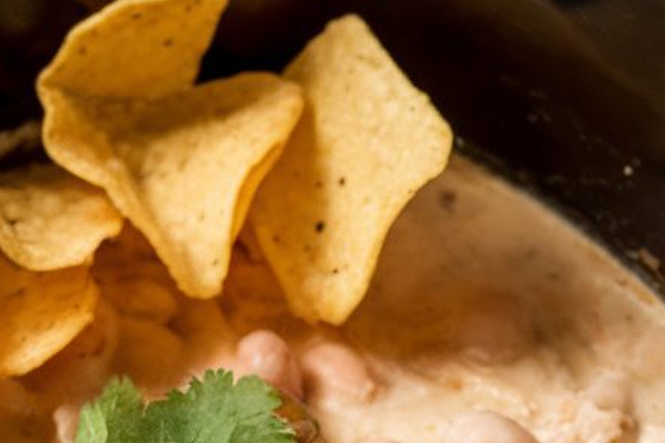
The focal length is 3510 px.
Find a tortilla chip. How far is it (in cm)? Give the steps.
Location: (346, 169)
Opposite edges: (309, 321), (373, 34)
Size in the image = sqrt((373 - 309)^2 + (321 - 34)^2) = 294 px
Real size ≈ 5.4 cm
Depth = focal length * real size / size in the image = 3510 * 5.4 / 294 = 64.5 cm
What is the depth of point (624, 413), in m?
0.641
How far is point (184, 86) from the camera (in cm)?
65.4
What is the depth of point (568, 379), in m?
0.654
